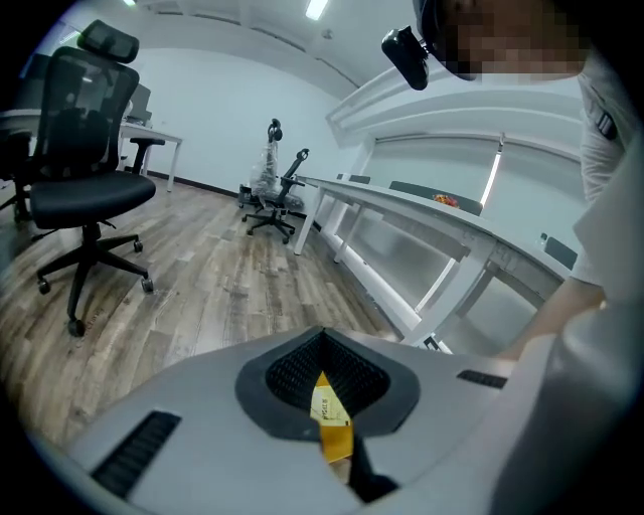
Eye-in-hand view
**Question:** Find the depth of pixel (386, 307).
**Answer:** 3.8 feet.

**Question:** Work out how far pixel (384, 147) is from the camera's viewpoint.
**Answer:** 6.1 feet.

**Question:** Pick the farther one: pixel (378, 179) or pixel (303, 264).
**Answer:** Pixel (378, 179).

**Question:** How far does the camera sit from pixel (248, 146)?
**Answer:** 7.0 feet.

**Question:** What depth does the camera see pixel (356, 315) at?
**Answer:** 3.3 feet.

**Question:** How much distance separates the camera from pixel (243, 234)?
**Answer:** 4.5 feet.

